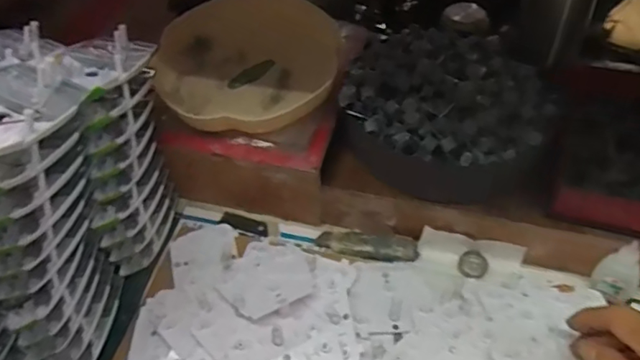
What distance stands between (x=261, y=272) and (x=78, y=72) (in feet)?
0.775

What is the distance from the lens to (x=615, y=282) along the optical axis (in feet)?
1.585

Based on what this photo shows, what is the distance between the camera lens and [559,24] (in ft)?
1.791

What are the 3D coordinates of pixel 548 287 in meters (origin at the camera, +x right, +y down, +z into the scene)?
(0.213, 0.100, 0.498)

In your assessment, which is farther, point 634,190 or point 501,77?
point 501,77

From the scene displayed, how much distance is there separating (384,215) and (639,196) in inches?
8.90

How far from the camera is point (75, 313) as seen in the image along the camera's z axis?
1.420ft

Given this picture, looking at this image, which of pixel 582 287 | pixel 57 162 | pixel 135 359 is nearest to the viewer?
pixel 57 162

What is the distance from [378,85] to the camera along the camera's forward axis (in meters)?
0.526

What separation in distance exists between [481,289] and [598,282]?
11.6 cm

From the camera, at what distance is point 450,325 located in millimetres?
443

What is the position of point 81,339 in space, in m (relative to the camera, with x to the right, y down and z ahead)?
(-0.203, 0.136, 0.446)

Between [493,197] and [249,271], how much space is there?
0.779 ft

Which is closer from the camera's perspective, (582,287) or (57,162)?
(57,162)

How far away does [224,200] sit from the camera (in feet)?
1.921

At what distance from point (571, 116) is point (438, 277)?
19.8cm

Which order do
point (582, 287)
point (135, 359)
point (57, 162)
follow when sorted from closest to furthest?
point (57, 162), point (135, 359), point (582, 287)

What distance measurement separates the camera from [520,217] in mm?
497

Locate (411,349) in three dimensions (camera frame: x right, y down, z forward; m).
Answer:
(0.073, 0.137, 0.430)

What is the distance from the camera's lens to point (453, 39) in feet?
1.871

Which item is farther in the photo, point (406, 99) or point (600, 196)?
point (406, 99)

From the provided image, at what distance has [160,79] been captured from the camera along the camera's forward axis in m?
0.556

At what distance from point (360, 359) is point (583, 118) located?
0.999 feet
